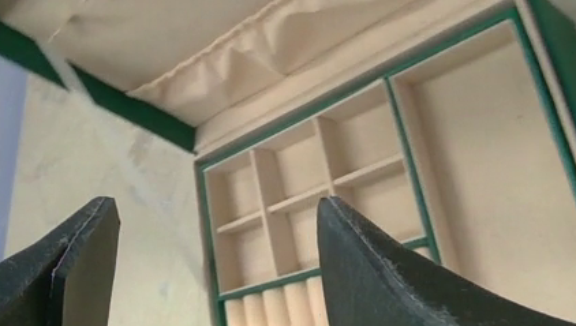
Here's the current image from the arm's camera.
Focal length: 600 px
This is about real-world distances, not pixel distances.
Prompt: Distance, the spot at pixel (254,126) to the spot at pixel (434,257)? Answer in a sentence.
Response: Measured in 3D, the distance from the spot at pixel (254,126) to the spot at pixel (434,257) is 13.5 cm.

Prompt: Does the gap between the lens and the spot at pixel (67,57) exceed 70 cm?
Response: nope

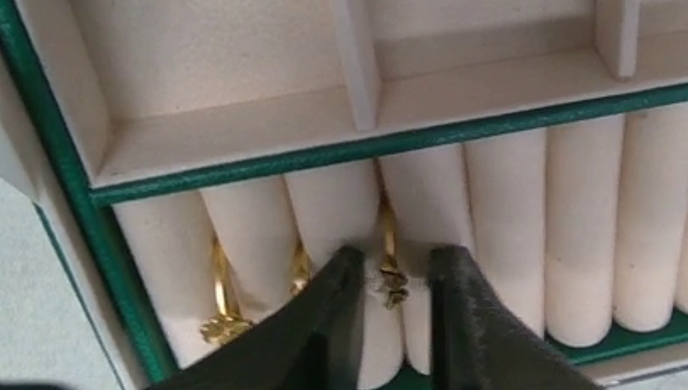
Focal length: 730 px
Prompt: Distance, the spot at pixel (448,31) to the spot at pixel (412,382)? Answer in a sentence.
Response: Measured in 3D, the distance from the spot at pixel (448,31) to the spot at pixel (412,382) is 8.0 cm.

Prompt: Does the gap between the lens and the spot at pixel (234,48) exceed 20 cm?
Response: nope

